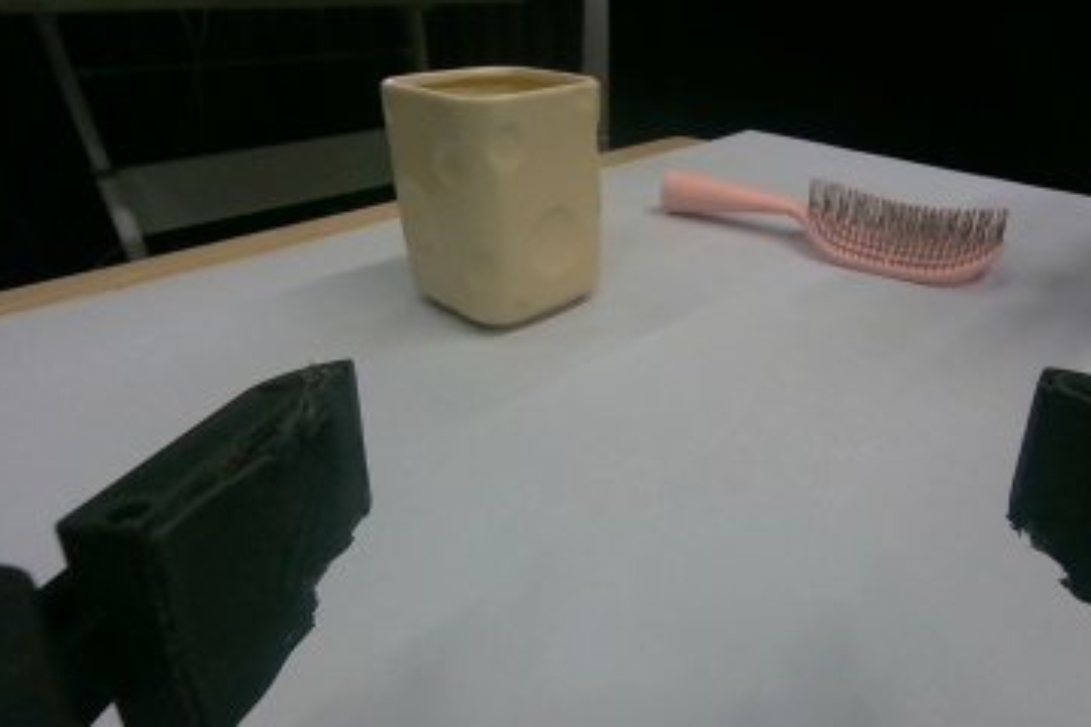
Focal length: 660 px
Operator: After turning the printed photo 360 degrees, which side of the hairbrush is the cup on, right or left?
Robot: left
Operator: On a centred gripper, which side is a bumper pad against the hairbrush least needed, left or right?
Robot: left
